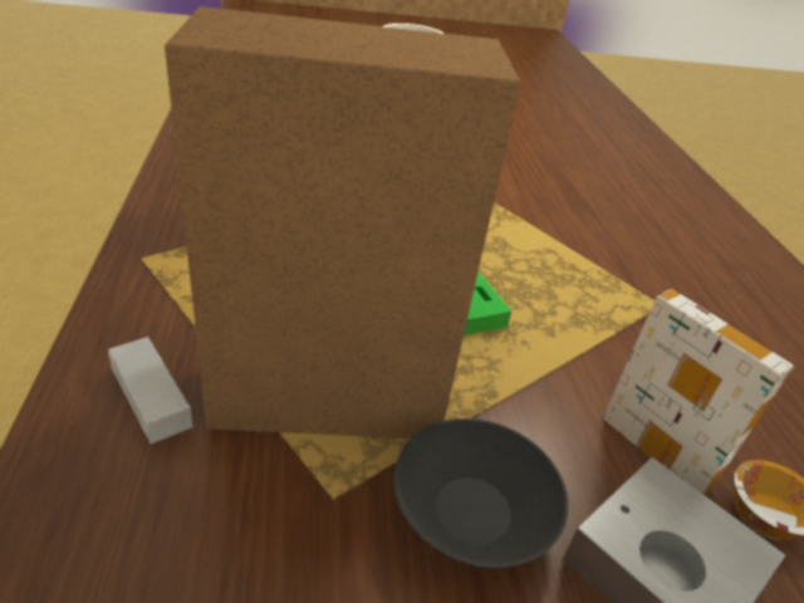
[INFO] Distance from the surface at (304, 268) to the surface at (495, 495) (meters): 0.197
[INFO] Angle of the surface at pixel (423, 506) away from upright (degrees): 53
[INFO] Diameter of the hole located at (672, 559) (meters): 0.037
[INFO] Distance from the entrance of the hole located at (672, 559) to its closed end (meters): 0.015
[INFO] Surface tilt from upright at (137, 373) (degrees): 90
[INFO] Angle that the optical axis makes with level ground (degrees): 37
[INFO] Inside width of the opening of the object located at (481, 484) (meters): 0.105
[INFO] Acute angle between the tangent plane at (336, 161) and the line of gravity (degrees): 0
